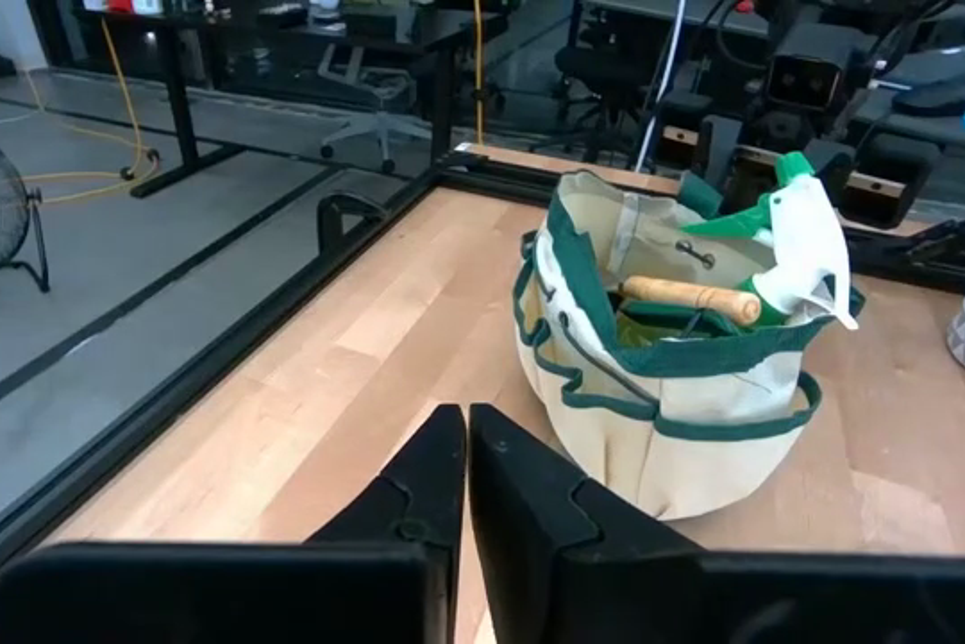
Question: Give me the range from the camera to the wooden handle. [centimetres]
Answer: Close to 31.1 cm.

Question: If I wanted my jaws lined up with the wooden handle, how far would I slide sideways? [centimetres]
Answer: Just about 14.1 cm to the right.

